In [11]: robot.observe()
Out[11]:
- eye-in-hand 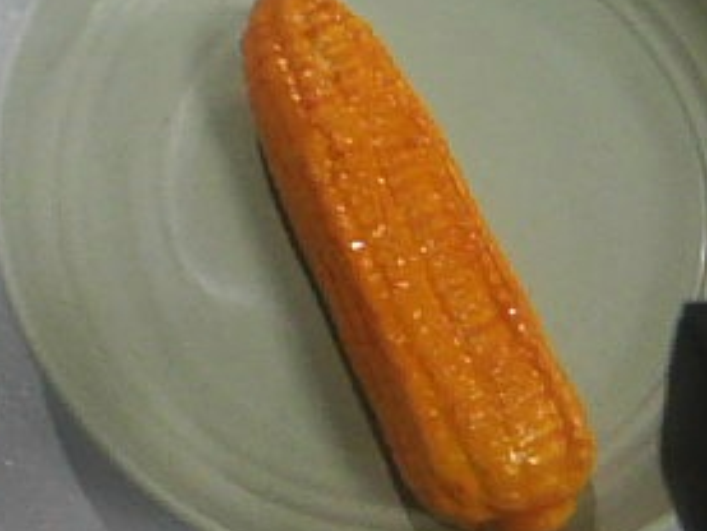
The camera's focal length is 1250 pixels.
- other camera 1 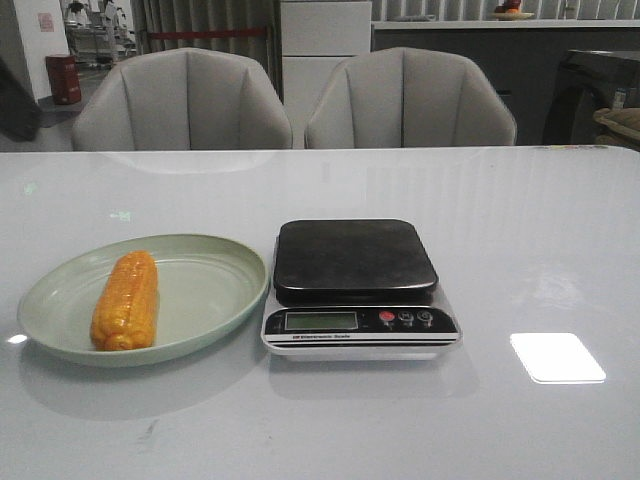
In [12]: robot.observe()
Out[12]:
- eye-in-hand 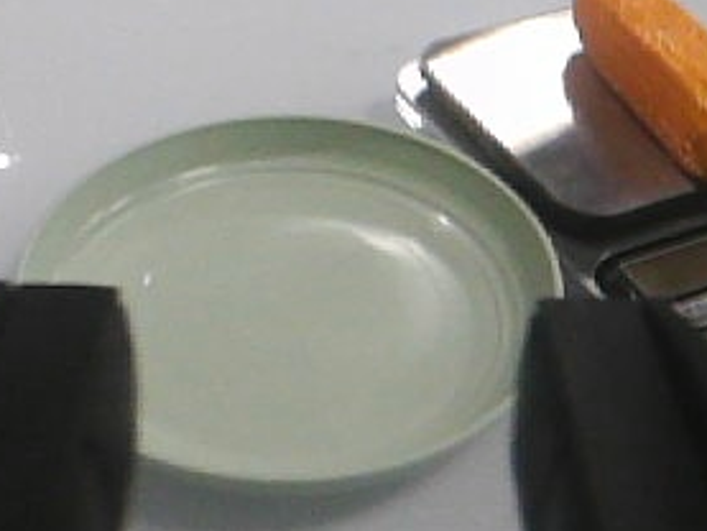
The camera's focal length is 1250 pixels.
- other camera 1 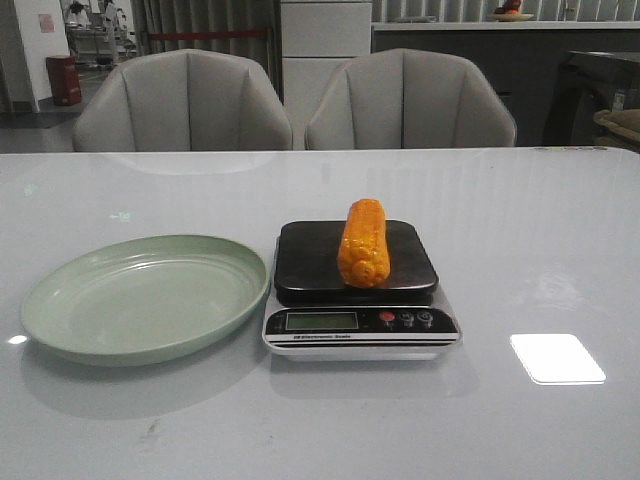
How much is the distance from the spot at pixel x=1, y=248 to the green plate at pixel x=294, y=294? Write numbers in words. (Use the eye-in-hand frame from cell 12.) twelve centimetres
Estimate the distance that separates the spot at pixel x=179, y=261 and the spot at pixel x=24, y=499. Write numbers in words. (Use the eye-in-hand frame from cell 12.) forty-one centimetres
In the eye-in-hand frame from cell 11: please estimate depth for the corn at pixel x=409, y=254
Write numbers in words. twenty-seven centimetres
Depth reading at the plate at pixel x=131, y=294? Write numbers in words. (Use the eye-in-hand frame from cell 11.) twenty-nine centimetres
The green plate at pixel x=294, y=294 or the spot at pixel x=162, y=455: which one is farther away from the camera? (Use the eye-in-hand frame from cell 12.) the green plate at pixel x=294, y=294
